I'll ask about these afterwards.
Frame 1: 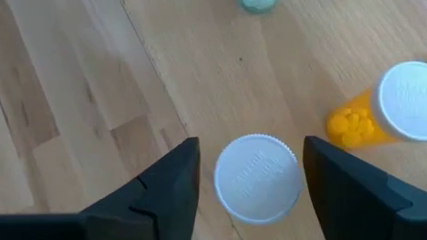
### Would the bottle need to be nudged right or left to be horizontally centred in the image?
Left

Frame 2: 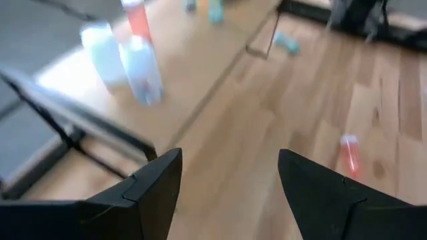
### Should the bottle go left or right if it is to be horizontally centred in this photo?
Right

